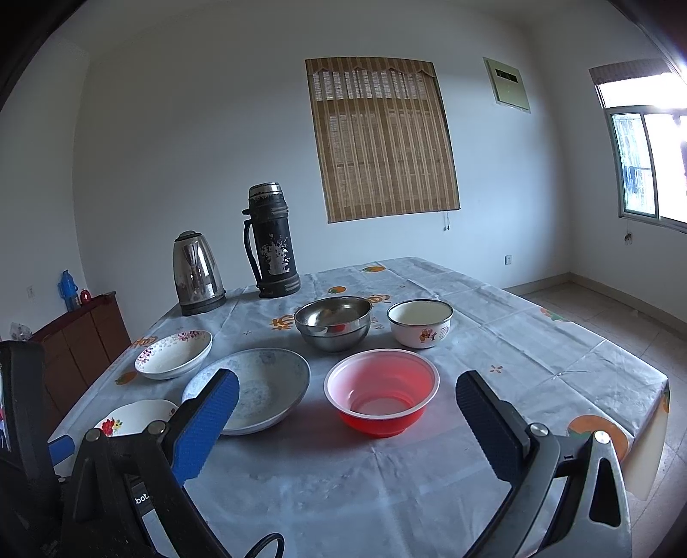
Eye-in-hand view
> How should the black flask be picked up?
By its side handle, keeping it upright.
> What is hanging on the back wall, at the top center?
It is a brown striped window blind.
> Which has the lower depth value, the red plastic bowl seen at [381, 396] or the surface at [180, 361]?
the red plastic bowl seen at [381, 396]
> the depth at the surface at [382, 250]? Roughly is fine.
approximately 85 in
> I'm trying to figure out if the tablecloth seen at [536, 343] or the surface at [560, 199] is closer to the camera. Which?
the tablecloth seen at [536, 343]
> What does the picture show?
A gripper reaches over a cloth-covered table set with bowls, plates, a metal kettle and a tall flask in a white-walled room.
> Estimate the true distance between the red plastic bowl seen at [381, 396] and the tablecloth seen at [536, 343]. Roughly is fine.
approximately 11 in
